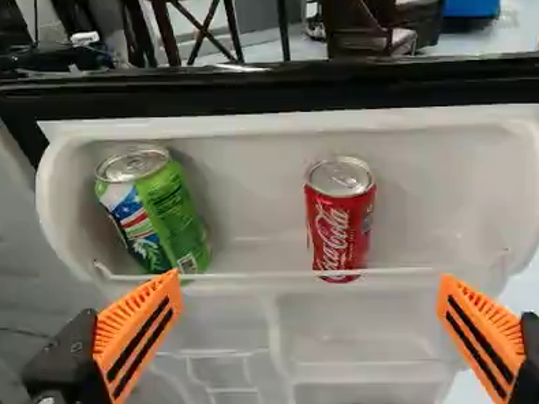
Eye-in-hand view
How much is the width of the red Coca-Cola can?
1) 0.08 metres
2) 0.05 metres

2

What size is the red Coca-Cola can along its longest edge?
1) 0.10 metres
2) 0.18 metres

1

